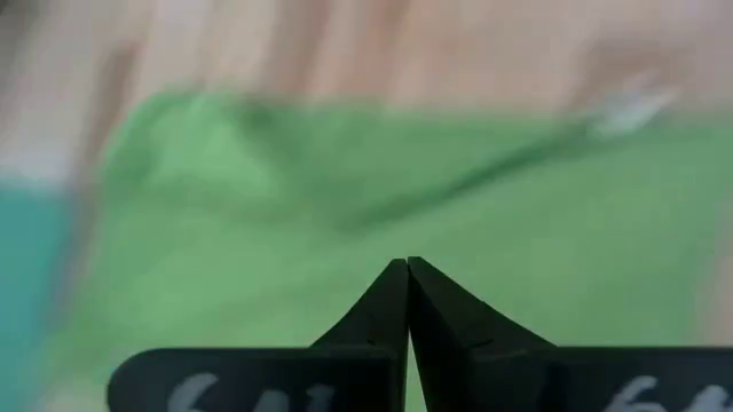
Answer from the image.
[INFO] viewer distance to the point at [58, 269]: 23.2 centimetres
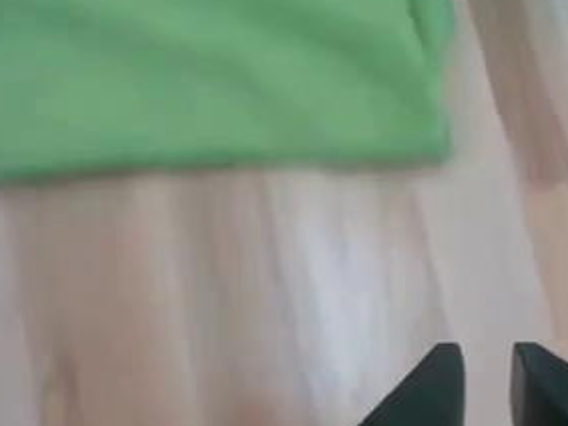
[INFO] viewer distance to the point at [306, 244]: 22.5 centimetres
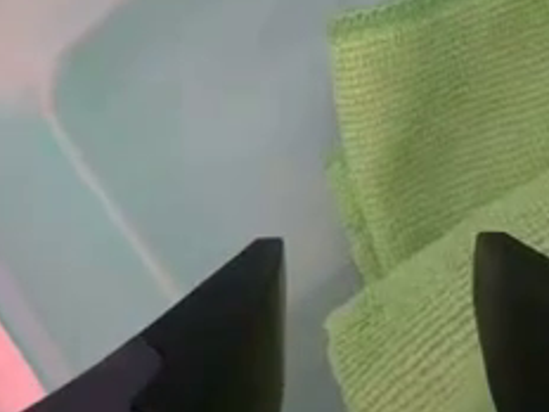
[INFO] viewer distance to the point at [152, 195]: 21.4 centimetres
